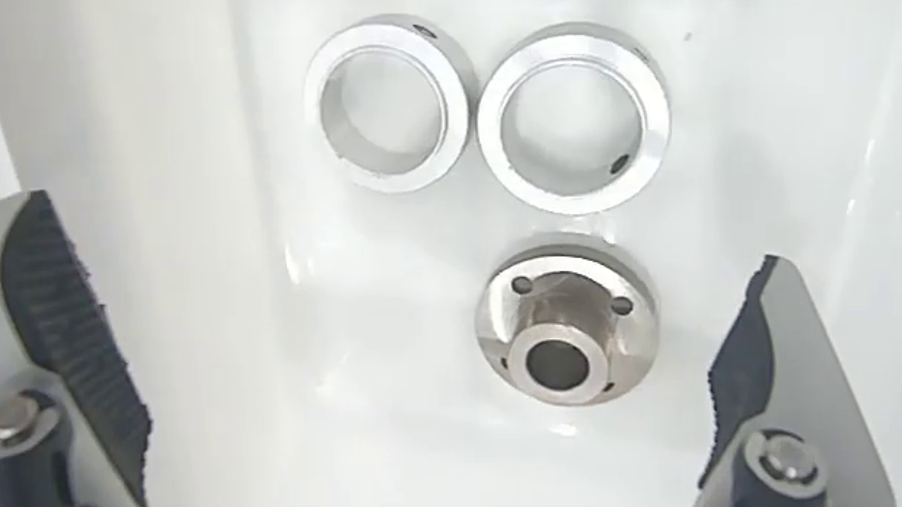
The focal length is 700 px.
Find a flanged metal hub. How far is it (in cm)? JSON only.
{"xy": [570, 335], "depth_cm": 19.7}
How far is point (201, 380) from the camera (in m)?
0.28
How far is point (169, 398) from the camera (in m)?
0.30
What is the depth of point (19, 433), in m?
0.08
